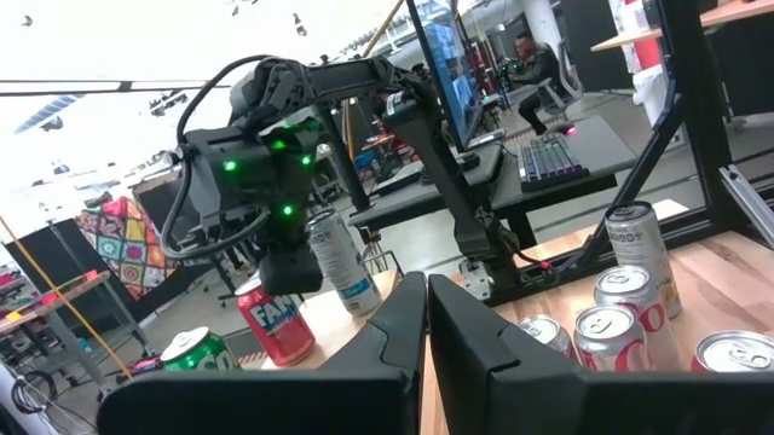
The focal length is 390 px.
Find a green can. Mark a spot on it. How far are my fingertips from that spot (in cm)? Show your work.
Where the fingertips would meet: pixel (426, 289), depth ~ 11.0 cm
Green can: pixel (197, 351), depth ~ 39.8 cm
Forward = object depth - fingertip depth = 39.8 - 11.0 = 28.8 cm
Right of the fingertips ~ -20.7 cm
Down from the fingertips ~ 11.4 cm
Total distance = sqrt(forward**2 + right**2 + down**2) = sqrt(28.8**2 + (-20.7)**2 + 11.4**2) = 37.3 cm
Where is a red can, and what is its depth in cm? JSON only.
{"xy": [270, 312], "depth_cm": 51.4}
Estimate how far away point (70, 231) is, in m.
4.546
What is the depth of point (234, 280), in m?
4.576
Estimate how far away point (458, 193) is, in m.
0.638
